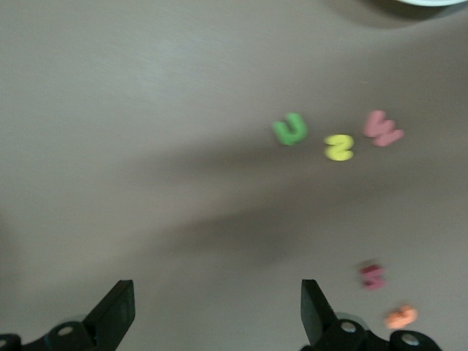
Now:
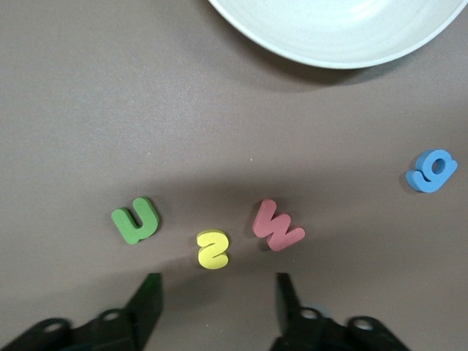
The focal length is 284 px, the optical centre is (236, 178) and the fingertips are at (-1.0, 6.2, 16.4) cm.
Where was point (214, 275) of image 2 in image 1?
[342, 165]
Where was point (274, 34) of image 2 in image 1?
out of view
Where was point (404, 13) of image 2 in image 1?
out of view
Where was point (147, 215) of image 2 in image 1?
[299, 124]
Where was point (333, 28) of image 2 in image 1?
out of view
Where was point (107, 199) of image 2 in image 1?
[271, 115]
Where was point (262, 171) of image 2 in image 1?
[373, 90]
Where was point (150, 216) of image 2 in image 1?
[302, 125]
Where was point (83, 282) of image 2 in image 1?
[255, 172]
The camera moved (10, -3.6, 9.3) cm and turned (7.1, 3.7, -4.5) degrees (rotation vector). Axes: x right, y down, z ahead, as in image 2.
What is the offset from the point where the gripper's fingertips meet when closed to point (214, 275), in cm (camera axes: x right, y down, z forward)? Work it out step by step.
In image 1: (342, 165)
Lens distortion: small
Without the rotation = (342, 165) rotated by (-7.1, -3.7, 4.5) degrees = (321, 208)
Disparity in x = 321 - 214 = 107 px
Pixels from centre = 321 - 236 = 85 px
Depth = (focal length * move right - pixels from centre * move ahead) / disparity = (284 * 10 - 85 * 9.3) / 107 = (2840 - 790.5) / 107 = 2049.5 / 107 = 19.2 cm
Right of the camera = (x - centre x) * depth / focal length = (214 - 236) * 19.2 / 284 = -1.5 cm
Down from the camera = (y - centre y) * depth / focal length = (275 - 178) * 19.2 / 284 = 6.6 cm
Offset = (right, down, depth) - fingertips = (-1.5, 6.6, 19.2) - (-1.0, 6.2, 16.4) = (-0.5, 0.4, 2.8) cm
Between the fingers? no
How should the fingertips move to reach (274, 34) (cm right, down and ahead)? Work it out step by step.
In image 1: out of view, so can't triangulate
Depth by eye ≈ 17.0 cm
Right of the camera = (x - centre x) * depth / focal length = (274 - 236) * 17.0 / 284 = 2.3 cm
Down from the camera = (y - centre y) * depth / focal length = (34 - 178) * 17.0 / 284 = -8.6 cm
Offset = (right, down, depth) - fingertips = (2.3, -8.6, 17.0) - (-1.0, 6.2, 16.4) = (3.3, -14.8, 0.6) cm
Between the fingers? no
